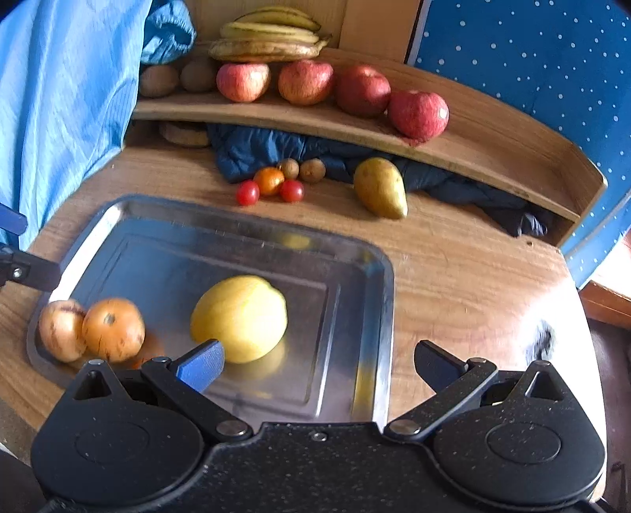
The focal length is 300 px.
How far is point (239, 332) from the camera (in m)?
0.169
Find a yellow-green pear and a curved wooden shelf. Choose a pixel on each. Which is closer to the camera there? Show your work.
Yellow-green pear: at (380, 188), depth ≈ 28.0 cm
Curved wooden shelf: at (473, 145), depth ≈ 32.4 cm
Compare the depths: 28.0 < 32.4
Closer: yellow-green pear
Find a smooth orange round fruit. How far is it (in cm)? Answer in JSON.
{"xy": [114, 329], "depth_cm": 16.0}
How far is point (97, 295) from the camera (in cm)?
20.8
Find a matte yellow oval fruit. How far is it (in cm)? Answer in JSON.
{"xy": [240, 317], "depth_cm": 17.0}
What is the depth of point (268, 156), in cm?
31.6
